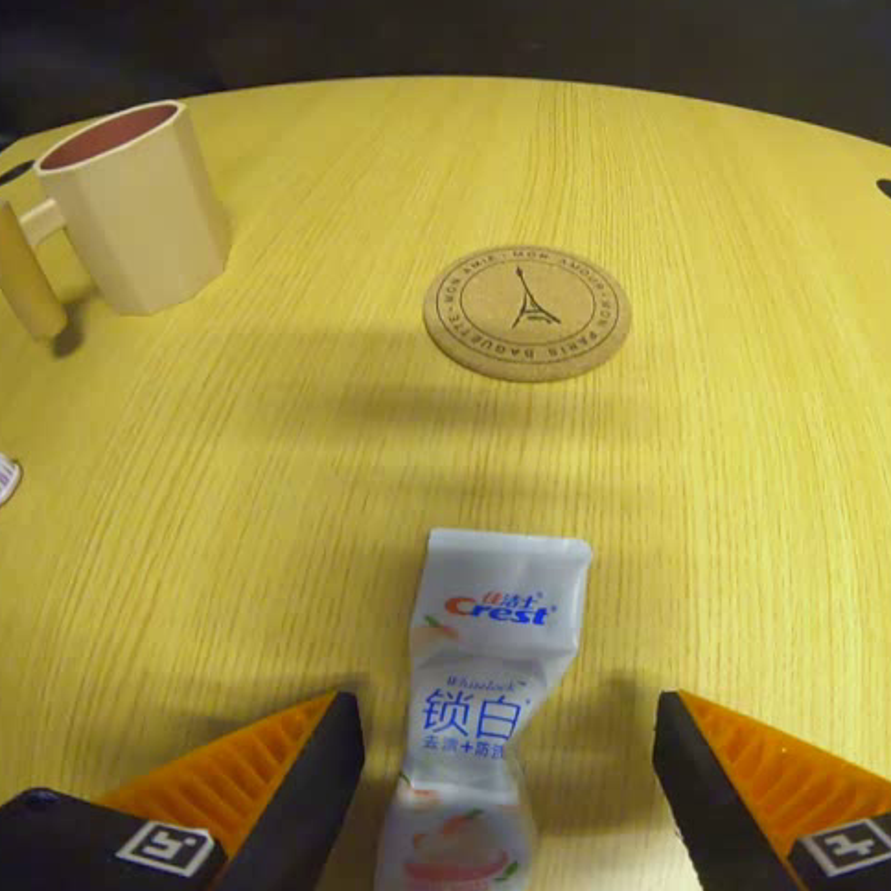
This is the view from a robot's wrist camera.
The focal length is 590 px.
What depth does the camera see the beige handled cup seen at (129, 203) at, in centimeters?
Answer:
20.3
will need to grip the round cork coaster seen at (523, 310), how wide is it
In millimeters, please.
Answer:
92
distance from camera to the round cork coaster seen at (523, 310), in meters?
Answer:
0.260
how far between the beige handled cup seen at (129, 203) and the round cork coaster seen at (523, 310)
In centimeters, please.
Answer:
19.2
